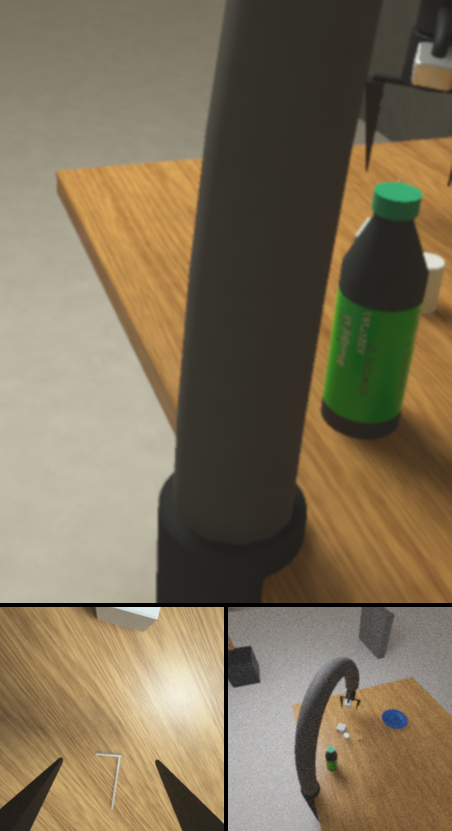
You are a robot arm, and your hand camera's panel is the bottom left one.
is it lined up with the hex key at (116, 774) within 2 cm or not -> No
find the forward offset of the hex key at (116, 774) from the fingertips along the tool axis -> I'd say 1.6 in.
